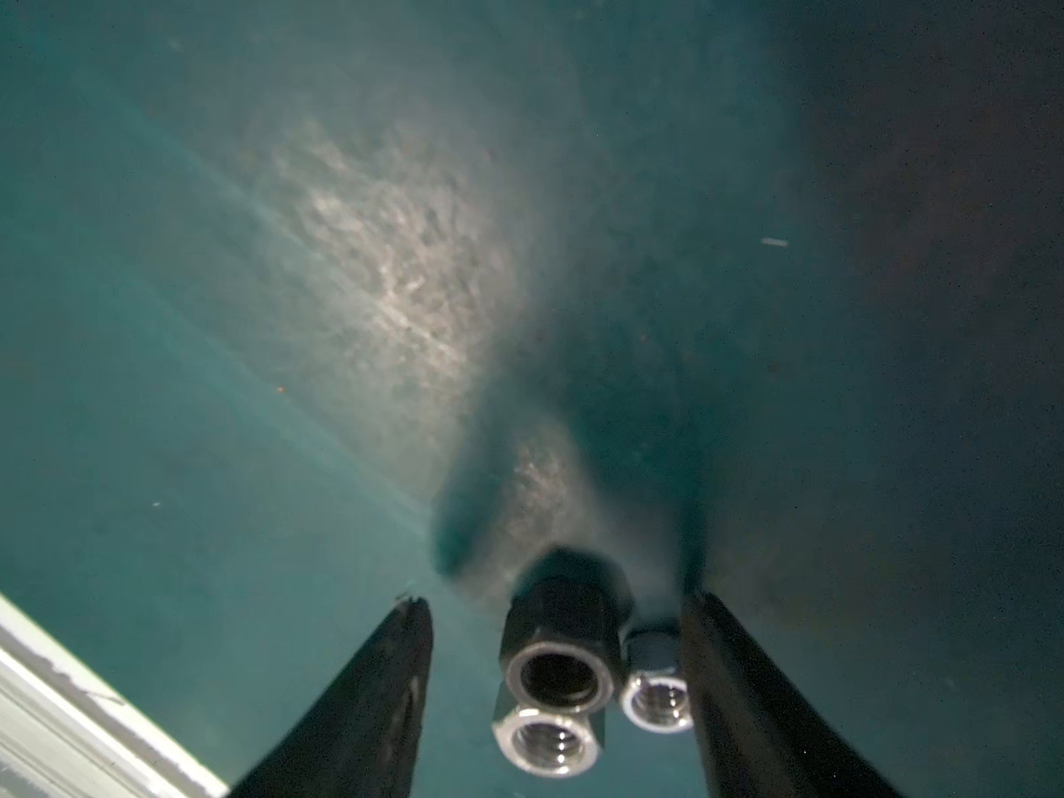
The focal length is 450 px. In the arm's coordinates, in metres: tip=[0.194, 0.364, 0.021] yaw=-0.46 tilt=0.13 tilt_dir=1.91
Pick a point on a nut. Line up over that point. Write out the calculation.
Nut: pixel (552, 743)
Going straight down, the gripper lands at: (545, 643)
Offset right in the picture: about 0.001 m
Offset up in the picture: about -0.027 m
Picture right, in the arm's axes = (cos(yaw), sin(yaw)) = (cos(-0.46), sin(-0.46)) = (0.896, -0.444)
Picture up, in the arm's axes = (-sin(yaw), cos(yaw)) = (0.444, 0.896)
Move = offset right * picture right + offset up * picture up = 0.001 * (0.896, -0.444) + (-0.027) * (0.444, 0.896) = (-0.011, -0.025) m
Goal = tip + move = (0.194, 0.364) + (-0.011, -0.025) = (0.183, 0.339) m
Length of the move = sqrt((-0.011)^2 + (-0.025)^2) = 0.027 m
Lined up before moving (within 0.02 m)? 0.027 >= 0.02, so no
